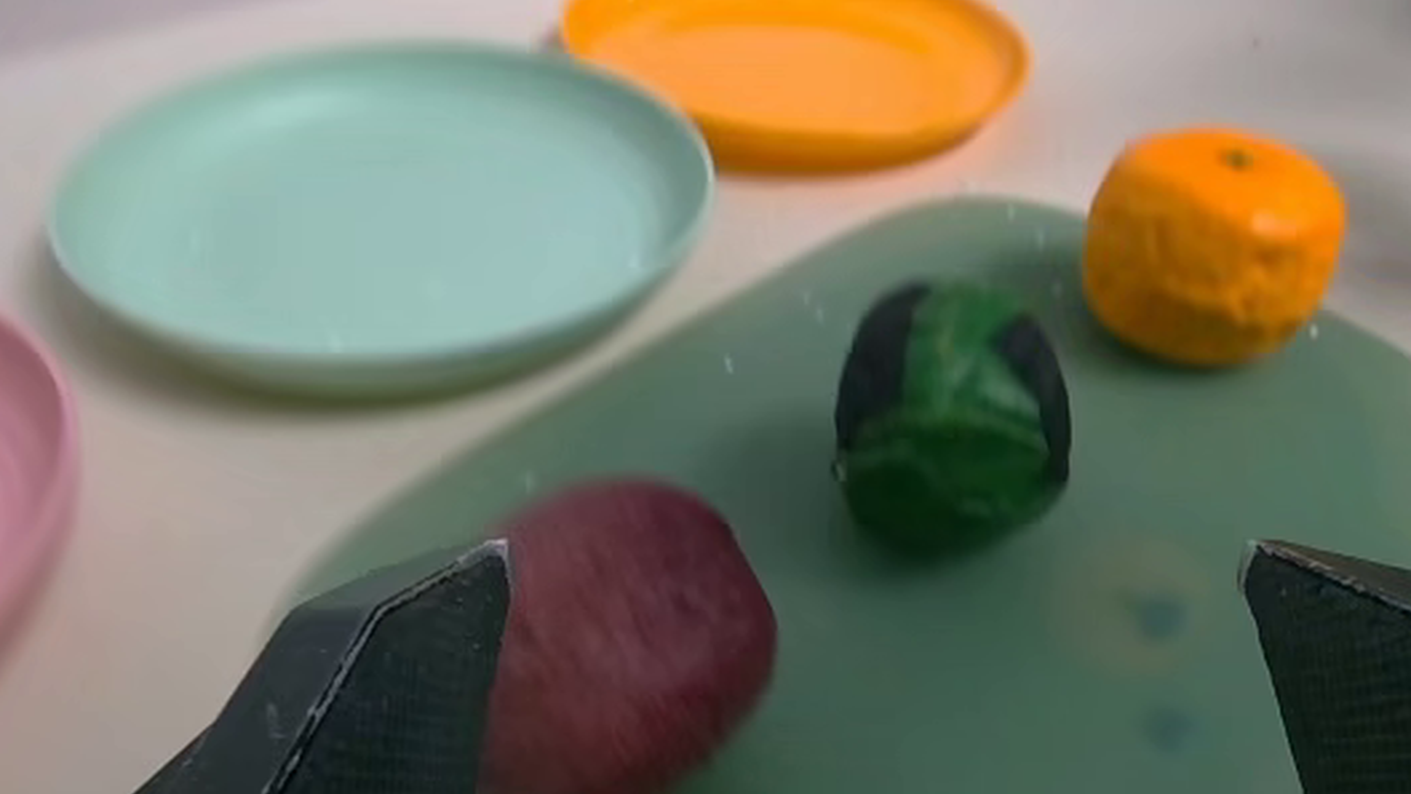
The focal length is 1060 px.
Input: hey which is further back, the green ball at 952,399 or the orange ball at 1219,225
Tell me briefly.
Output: It's the orange ball.
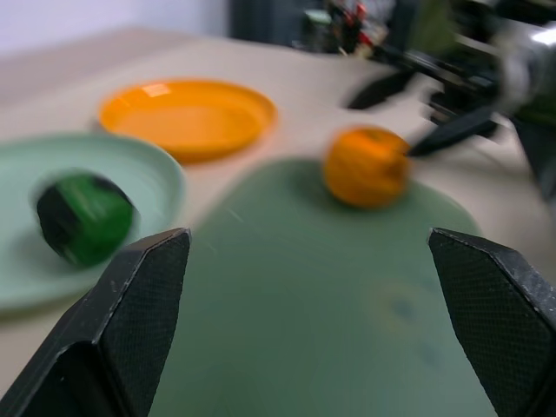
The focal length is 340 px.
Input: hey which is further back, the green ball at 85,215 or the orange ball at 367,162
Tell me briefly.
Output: It's the orange ball.
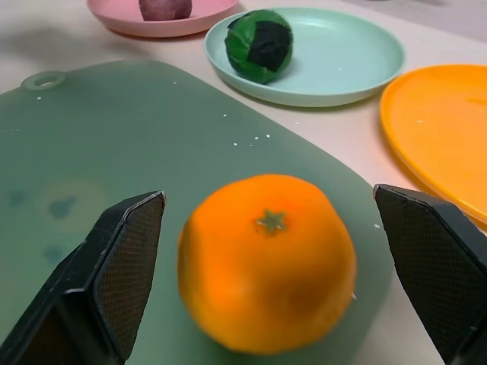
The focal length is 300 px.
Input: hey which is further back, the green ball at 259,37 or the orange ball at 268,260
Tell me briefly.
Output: It's the green ball.
